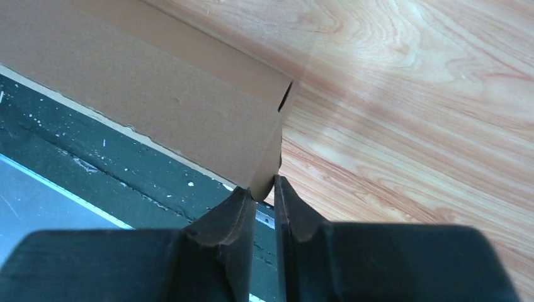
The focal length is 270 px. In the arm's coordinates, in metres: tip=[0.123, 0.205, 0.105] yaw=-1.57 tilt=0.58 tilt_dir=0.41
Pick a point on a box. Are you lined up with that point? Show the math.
Box: at (108, 51)
Going straight down, the gripper lands at: (286, 134)
Error right in the picture ~ -0.072 m
Error up in the picture ~ 0.069 m
Picture right, in the arm's axes = (cos(yaw), sin(yaw)) = (cos(-1.57), sin(-1.57)) = (0.001, -1.000)
Picture up, in the arm's axes = (-sin(yaw), cos(yaw)) = (1.000, 0.001)
Move = error right * picture right + error up * picture up = -0.072 * (0.001, -1.000) + 0.069 * (1.000, 0.001) = (0.069, 0.072) m
Target = tip + move = (0.123, 0.205) + (0.069, 0.072) = (0.192, 0.277) m
Length of the move = sqrt(0.069**2 + 0.072**2) = 0.100 m
Lined up (within 0.02 m)? 0.100 >= 0.02, so no
